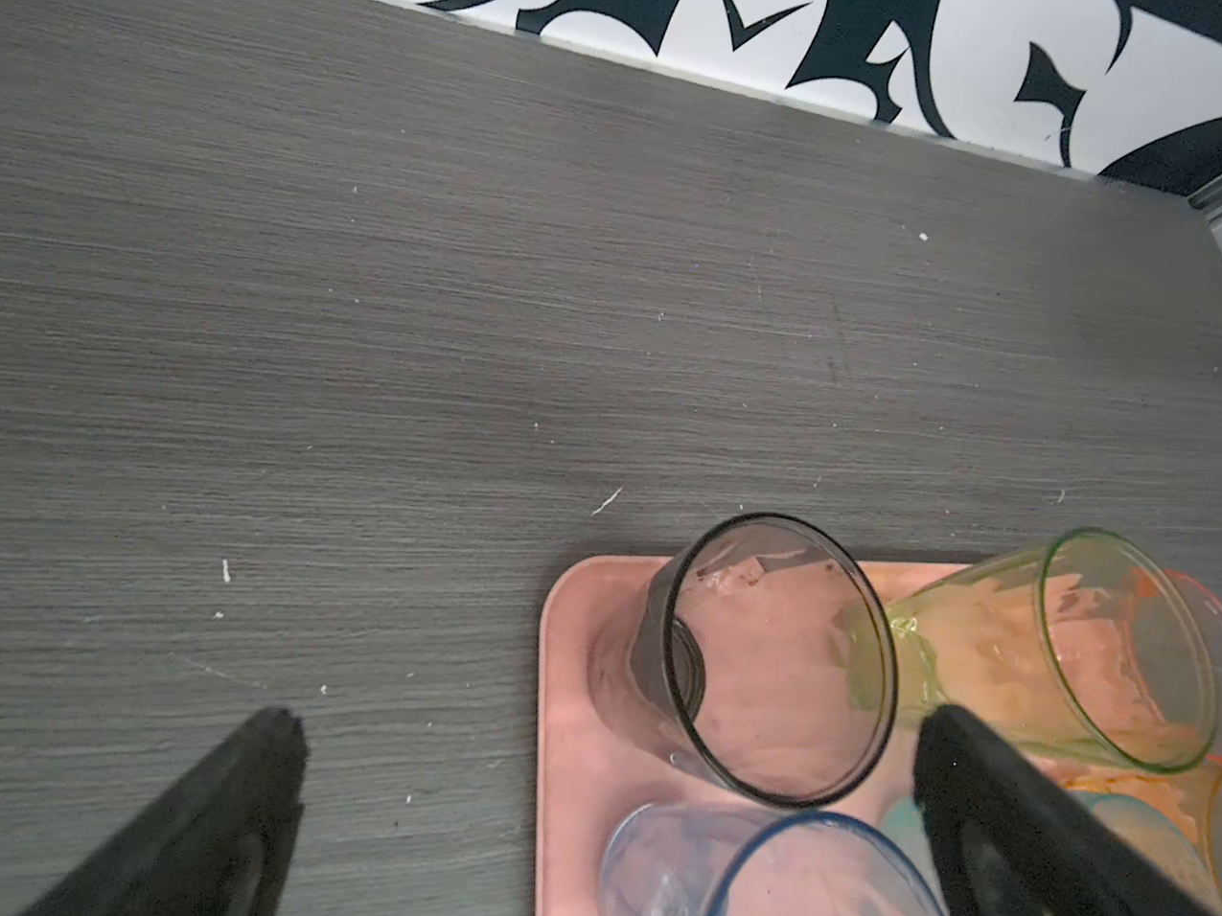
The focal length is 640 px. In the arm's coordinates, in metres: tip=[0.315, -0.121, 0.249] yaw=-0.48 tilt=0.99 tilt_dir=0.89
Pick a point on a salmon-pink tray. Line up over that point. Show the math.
Salmon-pink tray: at (597, 778)
Going straight down, the gripper lands at: (447, 753)
Gap right in the image ≈ 0.071 m
Gap up in the image ≈ -0.010 m
Image right, in the arm's axes = (cos(yaw), sin(yaw)) = (cos(-0.48), sin(-0.48)) = (0.887, -0.462)
Image up, in the arm's axes = (-sin(yaw), cos(yaw)) = (0.462, 0.887)
Move = gap right * image right + gap up * image up = 0.071 * (0.887, -0.462) + (-0.010) * (0.462, 0.887) = (0.058, -0.042) m
New position = tip + move = (0.315, -0.121) + (0.058, -0.042) = (0.373, -0.163) m
Distance to move = sqrt(0.058^2 + (-0.042)^2) = 0.072 m
Lined up before moving (within 0.02 m)? 0.072 >= 0.02, so no
